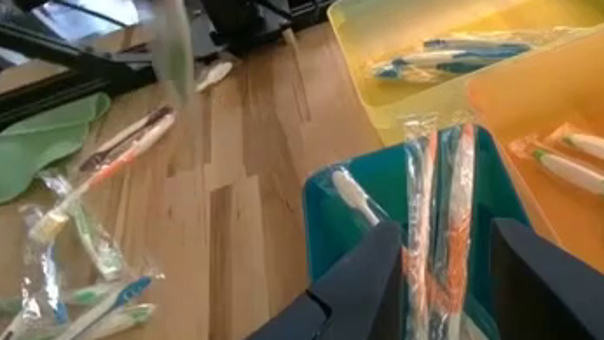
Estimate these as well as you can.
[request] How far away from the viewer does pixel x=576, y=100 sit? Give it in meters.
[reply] About 0.405 meters.
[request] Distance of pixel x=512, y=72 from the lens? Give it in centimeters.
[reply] Close to 38.8 centimeters.
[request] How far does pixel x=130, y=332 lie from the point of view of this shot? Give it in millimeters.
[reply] Approximately 434 millimeters.
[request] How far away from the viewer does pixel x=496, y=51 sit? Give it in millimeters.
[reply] I'd estimate 478 millimeters.
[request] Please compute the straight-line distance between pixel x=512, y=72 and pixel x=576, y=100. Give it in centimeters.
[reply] I get 6.4 centimeters.
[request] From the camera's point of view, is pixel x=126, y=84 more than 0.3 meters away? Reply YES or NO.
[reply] YES
